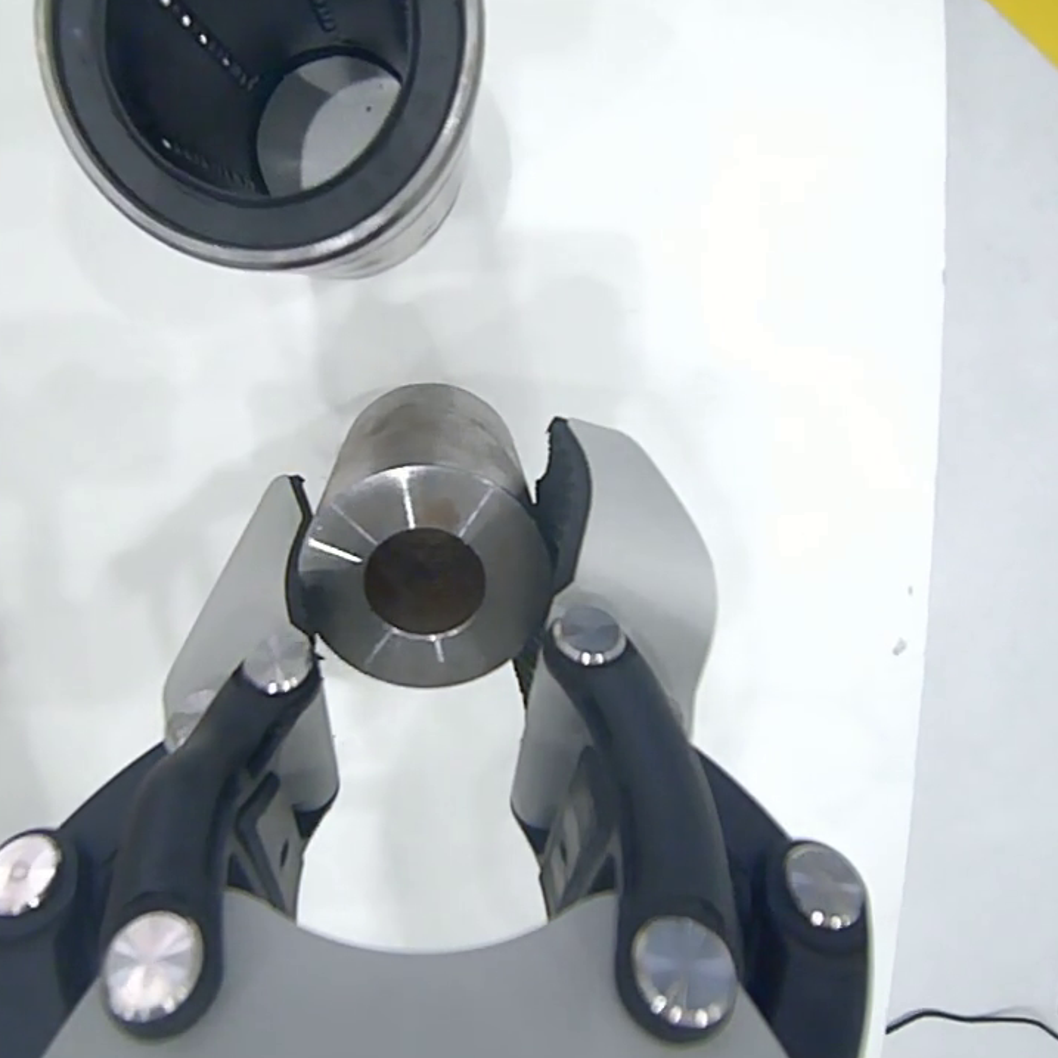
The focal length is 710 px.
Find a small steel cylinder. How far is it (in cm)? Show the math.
Pixel: (416, 573)
Endpoints: (299, 576), (528, 505)
Apparent span = sqrt((528 - 299)**2 + (576 - 505)**2) = 240 px
Actual span ~ 3.3 cm
Depth = focal length * actual span / apparent span = 710 * 3.3 / 240 = 9.8 cm
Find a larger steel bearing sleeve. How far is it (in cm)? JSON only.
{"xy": [254, 121], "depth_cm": 14.1}
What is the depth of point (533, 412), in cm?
15.6
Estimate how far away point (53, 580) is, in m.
0.17
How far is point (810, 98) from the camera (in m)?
0.14
